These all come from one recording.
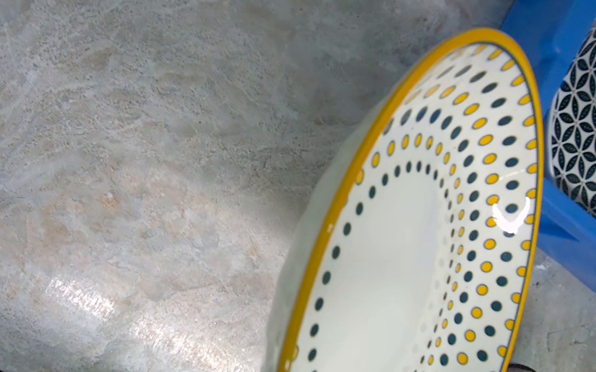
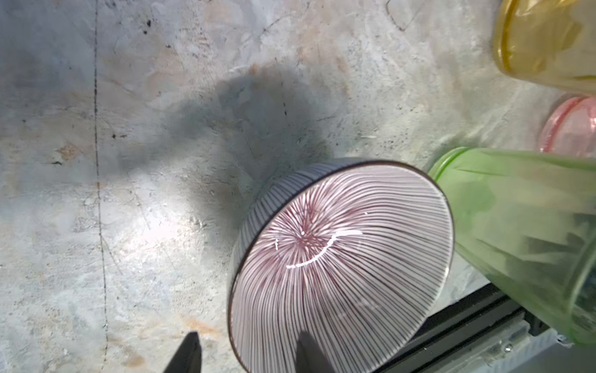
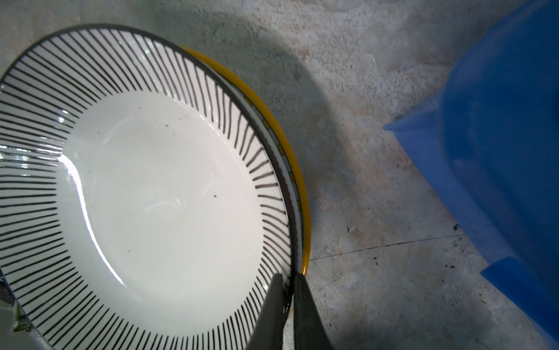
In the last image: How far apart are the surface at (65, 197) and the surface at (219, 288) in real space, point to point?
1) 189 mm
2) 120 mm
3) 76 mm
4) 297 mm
2

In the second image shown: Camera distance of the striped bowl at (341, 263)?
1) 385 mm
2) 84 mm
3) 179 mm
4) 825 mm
3

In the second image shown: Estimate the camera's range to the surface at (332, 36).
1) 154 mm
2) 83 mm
1

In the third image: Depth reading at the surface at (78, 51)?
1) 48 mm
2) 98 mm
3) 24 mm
2

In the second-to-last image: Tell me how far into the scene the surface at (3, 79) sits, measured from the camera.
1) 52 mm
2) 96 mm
2

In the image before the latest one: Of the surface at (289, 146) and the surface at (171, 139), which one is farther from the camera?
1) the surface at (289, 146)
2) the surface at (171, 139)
1

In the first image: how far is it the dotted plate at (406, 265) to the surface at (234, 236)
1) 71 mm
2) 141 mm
2

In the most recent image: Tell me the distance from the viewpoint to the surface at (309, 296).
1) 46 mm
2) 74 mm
2

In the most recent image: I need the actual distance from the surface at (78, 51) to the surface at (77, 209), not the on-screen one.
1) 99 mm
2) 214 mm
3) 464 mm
1

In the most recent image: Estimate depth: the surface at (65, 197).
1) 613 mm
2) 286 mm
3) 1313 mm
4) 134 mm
4

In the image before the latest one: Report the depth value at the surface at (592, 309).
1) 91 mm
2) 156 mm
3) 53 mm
2

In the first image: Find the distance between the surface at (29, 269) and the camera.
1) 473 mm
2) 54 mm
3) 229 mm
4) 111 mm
3

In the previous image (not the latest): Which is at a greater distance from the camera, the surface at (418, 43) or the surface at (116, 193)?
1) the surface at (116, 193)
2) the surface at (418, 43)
2

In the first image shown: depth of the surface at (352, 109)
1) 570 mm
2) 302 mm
2

